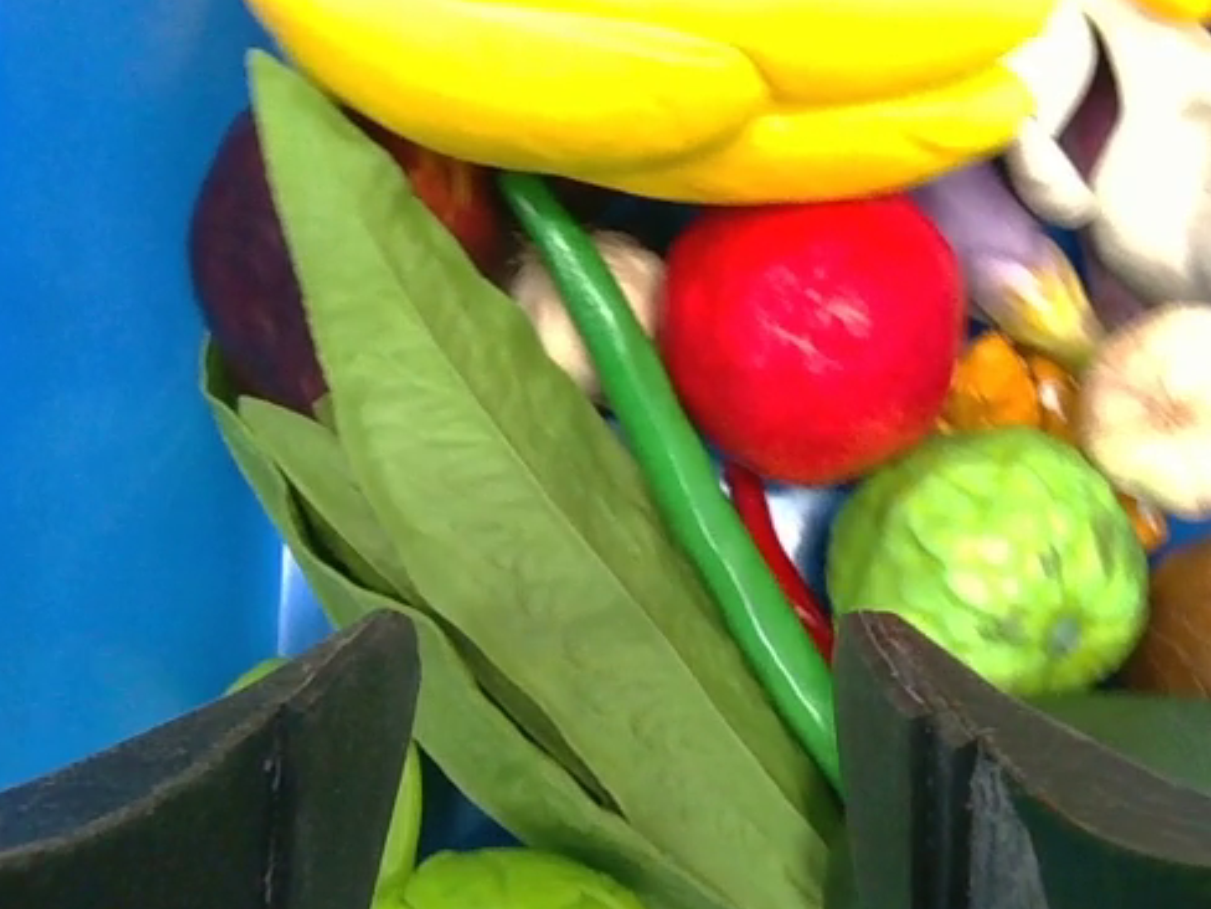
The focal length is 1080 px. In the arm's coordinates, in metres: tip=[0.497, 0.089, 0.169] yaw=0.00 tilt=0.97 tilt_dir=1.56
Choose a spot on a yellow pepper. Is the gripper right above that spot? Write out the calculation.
Yellow pepper: pixel (676, 48)
Going straight down, the gripper lands at: (626, 621)
Error right in the picture ≈ 0.009 m
Error up in the picture ≈ 0.094 m
Picture right, in the arm's axes = (cos(yaw), sin(yaw)) = (cos(0.00), sin(0.00)) = (1.000, 0.000)
Picture up, in the arm's axes = (-sin(yaw), cos(yaw)) = (0.000, 1.000)
Move = error right × picture right + error up × picture up = 0.009 × (1.000, 0.000) + 0.094 × (0.000, 1.000) = (0.009, 0.094) m
Target = tip + move = (0.497, 0.089) + (0.009, 0.094) = (0.506, 0.183) m
Length of the move = √(0.009² + 0.094²) = 0.094 m
Lined up (within 0.02 m)? 0.094 ≥ 0.02, so no
